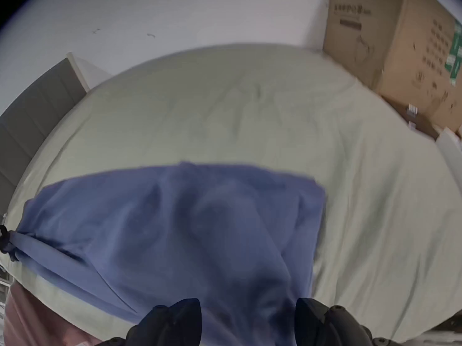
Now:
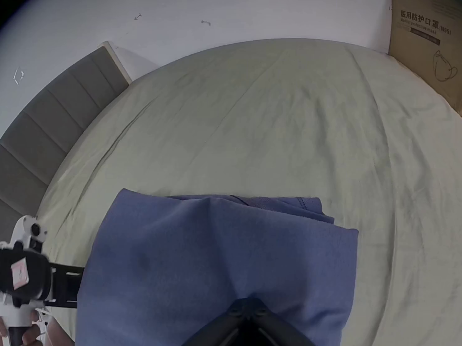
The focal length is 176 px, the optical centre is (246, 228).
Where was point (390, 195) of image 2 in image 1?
[183, 160]
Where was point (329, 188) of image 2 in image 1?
[143, 163]
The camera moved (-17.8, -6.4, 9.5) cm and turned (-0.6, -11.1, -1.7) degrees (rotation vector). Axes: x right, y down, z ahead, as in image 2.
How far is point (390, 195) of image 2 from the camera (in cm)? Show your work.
Match in image 1: (183, 160)
Lens distortion: too large to triangulate
Depth ≈ 13.3 cm
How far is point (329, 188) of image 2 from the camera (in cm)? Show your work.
Match in image 1: (143, 163)
Lens distortion: too large to triangulate
Depth ≈ 14.8 cm
